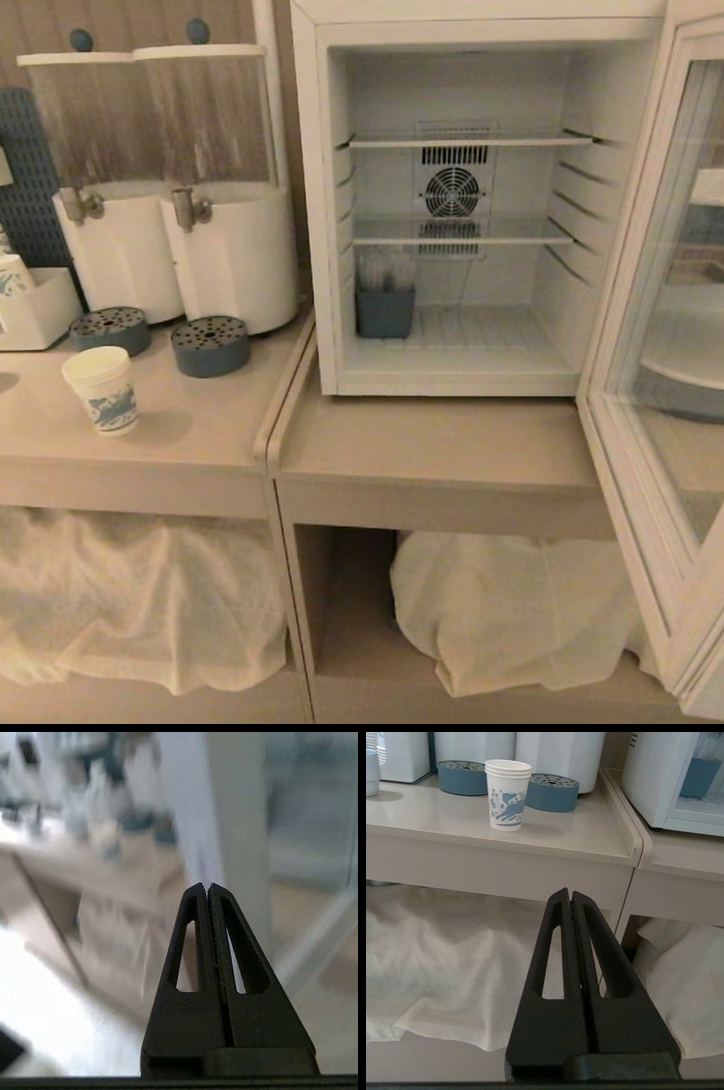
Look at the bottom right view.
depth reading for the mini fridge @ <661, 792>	58 cm
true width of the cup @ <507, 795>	6 cm
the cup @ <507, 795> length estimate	11 cm
